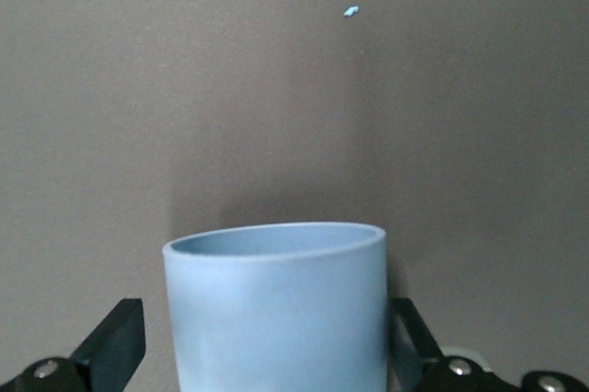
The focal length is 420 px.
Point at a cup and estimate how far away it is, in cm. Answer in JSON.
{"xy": [277, 305], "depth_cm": 11.5}
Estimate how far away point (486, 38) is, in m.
0.203
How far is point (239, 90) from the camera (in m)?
0.203
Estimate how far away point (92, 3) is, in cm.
21.1
